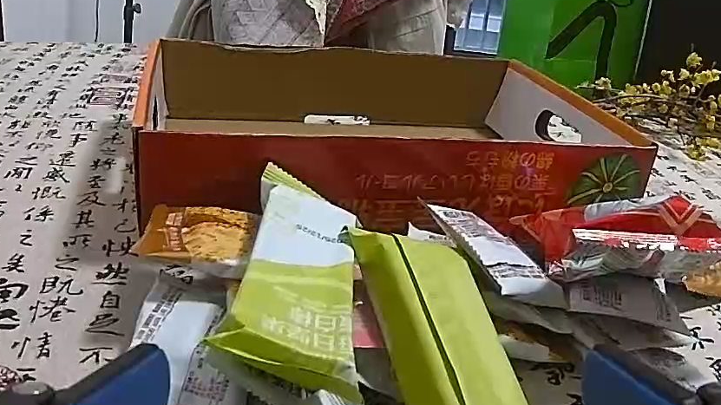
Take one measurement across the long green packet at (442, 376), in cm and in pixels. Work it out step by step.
Physical span ≈ 4.1 cm
Edge pixels: (401, 392), (504, 353)
Apparent span = √((504 − 401)² + (392 − 353)²) = 110 px
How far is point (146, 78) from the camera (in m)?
0.391
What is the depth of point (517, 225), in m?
0.366
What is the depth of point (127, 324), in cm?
28.2
